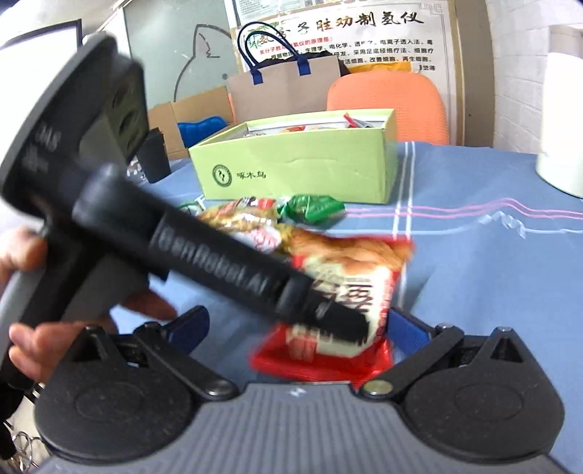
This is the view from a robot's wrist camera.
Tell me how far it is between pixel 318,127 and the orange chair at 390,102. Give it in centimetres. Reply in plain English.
The straight-line distance between pixel 318,127 and the orange chair at 390,102 is 39.7 cm.
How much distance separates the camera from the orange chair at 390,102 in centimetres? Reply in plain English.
Along the camera's viewing axis, the orange chair at 390,102 is 67.8 cm out.
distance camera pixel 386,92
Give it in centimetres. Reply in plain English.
Relative to the camera, pixel 386,92 sits at a depth of 67.3 cm.
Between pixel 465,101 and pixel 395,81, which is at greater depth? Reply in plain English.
As for pixel 465,101 and pixel 395,81, the farther away is pixel 465,101.
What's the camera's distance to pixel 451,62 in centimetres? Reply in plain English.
The z-distance from the camera to pixel 451,62 is 76.4 cm.
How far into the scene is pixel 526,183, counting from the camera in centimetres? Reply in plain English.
Relative to the camera, pixel 526,183 sits at a depth of 29.2 cm.
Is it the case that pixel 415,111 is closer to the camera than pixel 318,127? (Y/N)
N
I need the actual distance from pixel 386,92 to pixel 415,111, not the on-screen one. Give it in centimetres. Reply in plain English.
As the crow flies, pixel 386,92 to pixel 415,111 is 10.1 cm.
